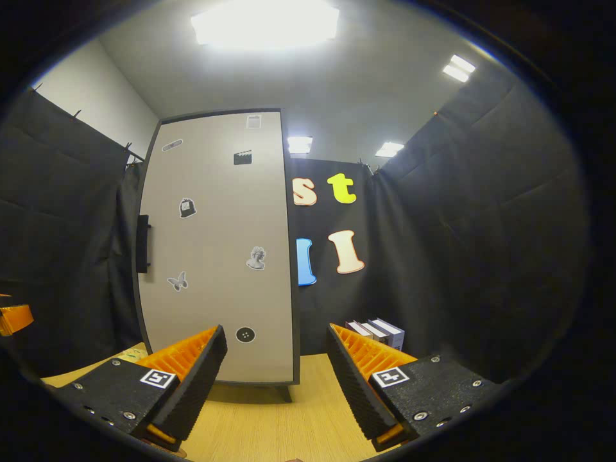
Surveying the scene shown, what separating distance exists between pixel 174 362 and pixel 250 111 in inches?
24.07

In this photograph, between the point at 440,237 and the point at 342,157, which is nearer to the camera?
the point at 440,237

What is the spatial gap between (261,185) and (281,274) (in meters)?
0.221

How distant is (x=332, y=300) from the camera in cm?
114.7

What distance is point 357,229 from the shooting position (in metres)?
1.361

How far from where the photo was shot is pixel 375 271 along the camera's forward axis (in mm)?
1205

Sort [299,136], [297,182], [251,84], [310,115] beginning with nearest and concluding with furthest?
[297,182]
[251,84]
[310,115]
[299,136]

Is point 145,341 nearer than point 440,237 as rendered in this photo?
Yes

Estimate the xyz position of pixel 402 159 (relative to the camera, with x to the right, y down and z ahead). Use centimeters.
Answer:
(56.3, -46.3, 103.6)

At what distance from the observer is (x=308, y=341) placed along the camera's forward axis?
103.7cm

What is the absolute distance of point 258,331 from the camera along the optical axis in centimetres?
38.6

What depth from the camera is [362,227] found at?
137.1 centimetres

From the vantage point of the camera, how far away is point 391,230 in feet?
3.883

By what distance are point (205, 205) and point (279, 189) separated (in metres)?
0.168

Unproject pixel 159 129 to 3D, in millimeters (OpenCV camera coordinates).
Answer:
(-414, -345, 409)

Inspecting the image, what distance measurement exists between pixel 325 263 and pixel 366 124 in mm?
2377

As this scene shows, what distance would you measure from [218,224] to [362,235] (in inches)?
43.45

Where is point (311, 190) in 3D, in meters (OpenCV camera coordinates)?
(0.030, -0.328, 1.430)

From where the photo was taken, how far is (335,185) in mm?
1480

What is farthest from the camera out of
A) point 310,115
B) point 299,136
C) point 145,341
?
point 299,136

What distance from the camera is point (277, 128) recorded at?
1.509 feet

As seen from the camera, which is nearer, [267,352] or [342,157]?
[267,352]

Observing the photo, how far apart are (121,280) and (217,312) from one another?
3.634ft
